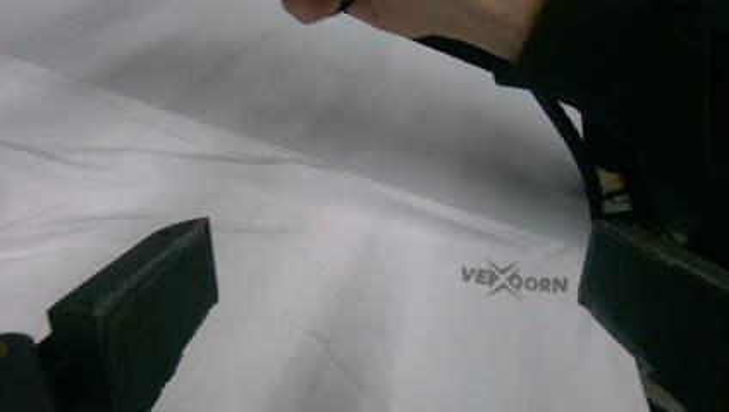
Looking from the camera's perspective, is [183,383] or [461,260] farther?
[461,260]

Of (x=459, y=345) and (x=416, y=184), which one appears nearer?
(x=459, y=345)

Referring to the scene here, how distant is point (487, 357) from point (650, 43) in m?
0.185

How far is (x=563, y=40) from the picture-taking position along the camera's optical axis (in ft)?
0.646

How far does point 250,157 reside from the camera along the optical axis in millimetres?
222

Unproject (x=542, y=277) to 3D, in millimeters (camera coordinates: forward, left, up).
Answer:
(224, -107, -43)

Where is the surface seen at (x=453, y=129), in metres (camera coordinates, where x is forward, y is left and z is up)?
(0.295, -0.070, 0.061)

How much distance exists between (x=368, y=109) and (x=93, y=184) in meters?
0.181

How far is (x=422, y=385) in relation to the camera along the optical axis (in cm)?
16.6

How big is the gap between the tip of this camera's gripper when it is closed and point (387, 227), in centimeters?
10.3

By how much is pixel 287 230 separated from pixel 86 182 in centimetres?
10.2

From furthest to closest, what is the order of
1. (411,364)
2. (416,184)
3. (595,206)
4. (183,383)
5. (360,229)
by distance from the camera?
(595,206) → (416,184) → (360,229) → (411,364) → (183,383)

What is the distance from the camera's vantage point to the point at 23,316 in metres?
0.142

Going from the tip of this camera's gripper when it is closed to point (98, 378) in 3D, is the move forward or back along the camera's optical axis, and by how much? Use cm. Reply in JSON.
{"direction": "back", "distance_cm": 5.8}

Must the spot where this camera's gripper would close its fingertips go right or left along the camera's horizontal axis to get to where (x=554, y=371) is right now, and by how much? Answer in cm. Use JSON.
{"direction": "right", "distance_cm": 8.6}

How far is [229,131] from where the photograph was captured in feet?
0.758

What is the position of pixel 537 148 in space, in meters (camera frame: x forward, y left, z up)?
(0.311, -0.144, 0.048)

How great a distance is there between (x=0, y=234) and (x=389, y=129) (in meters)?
0.219

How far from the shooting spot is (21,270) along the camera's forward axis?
0.498ft

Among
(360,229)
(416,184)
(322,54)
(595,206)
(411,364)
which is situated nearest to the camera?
(411,364)

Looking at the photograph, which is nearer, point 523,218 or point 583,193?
point 523,218

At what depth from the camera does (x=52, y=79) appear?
219 mm

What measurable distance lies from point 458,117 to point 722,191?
18.1 centimetres

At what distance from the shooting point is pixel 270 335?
162 millimetres

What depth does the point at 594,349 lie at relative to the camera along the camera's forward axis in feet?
0.660

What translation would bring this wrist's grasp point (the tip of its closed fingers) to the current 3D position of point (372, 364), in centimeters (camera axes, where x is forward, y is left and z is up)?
(5.2, 0.6, -6.3)

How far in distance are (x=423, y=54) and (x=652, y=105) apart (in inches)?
8.12
